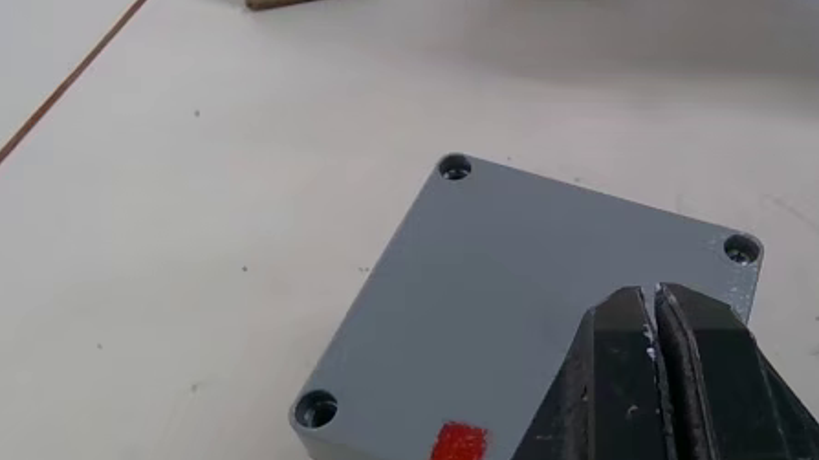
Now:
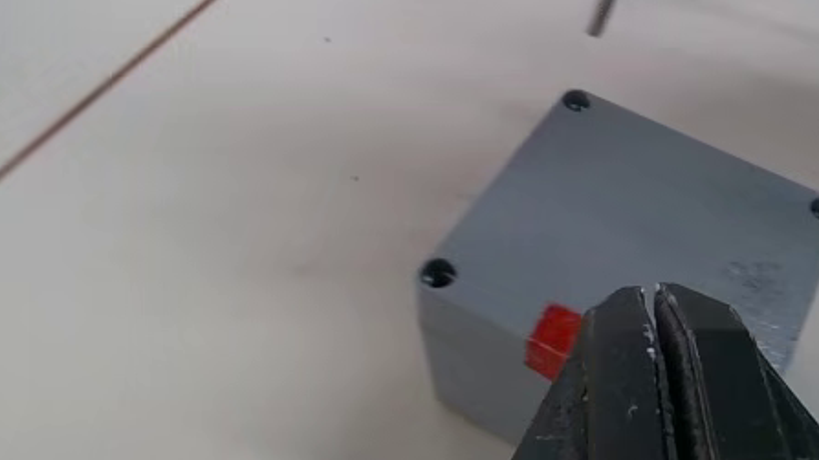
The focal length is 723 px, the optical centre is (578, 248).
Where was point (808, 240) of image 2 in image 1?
[727, 290]
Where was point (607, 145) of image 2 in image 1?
[494, 216]
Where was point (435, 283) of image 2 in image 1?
[315, 420]
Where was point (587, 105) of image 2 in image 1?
[467, 170]
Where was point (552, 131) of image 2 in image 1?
[430, 209]
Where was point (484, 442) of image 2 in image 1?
out of view
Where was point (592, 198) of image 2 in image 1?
[483, 284]
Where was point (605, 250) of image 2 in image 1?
[502, 344]
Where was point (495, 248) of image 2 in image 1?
[378, 365]
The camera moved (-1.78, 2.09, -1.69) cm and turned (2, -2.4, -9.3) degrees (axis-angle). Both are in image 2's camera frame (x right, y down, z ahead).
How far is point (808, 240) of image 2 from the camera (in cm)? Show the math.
Match in image 1: (727, 290)
Lens distortion: small
With the camera's turn undone = (727, 290) rotated by (-2, 2.4, 9.3) degrees = (748, 342)
Shift in y = 342 - 240 = 102 px
Pixels from centre = 342 - 248 = 94 px
Depth = (focal length * move down - pixels from centre * move ahead) / shift = (723 * 2.09 - 94 * (-1.69)) / 102 = (1511.07 - (-158.86)) / 102 = 1669.93 / 102 = 16.4 cm
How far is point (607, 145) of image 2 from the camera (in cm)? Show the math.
Match in image 1: (494, 216)
Lens distortion: small
With the camera's turn undone = (494, 216) rotated by (-2, 2.4, 9.3) degrees = (529, 231)
Shift in y = 231 - 145 = 86 px
Pixels from centre = 231 - 248 = -17 px
Depth = (focal length * move down - pixels from centre * move ahead) / shift = (723 * 2.09 - (-17) * (-1.69)) / 86 = (1511.07 - 28.73) / 86 = 1482.34 / 86 = 17.2 cm
